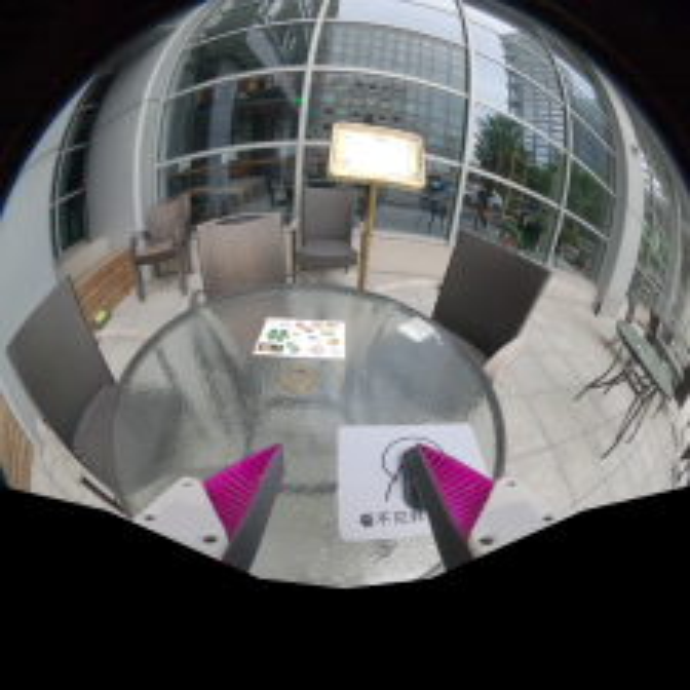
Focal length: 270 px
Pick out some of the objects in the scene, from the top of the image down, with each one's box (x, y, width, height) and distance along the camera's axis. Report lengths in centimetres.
1. gold sign stand: [327, 123, 98, 167], 96.1 cm
2. brown wicker chair: [293, 188, 64, 83], 236.3 cm
3. brown wicker chair: [129, 194, 62, 108], 230.6 cm
4. brown wicker chair: [191, 213, 95, 95], 134.7 cm
5. brown wicker chair: [431, 231, 120, 136], 113.9 cm
6. white mouse pad: [339, 425, 151, 117], 42.7 cm
7. black computer mouse: [397, 447, 28, 64], 37.2 cm

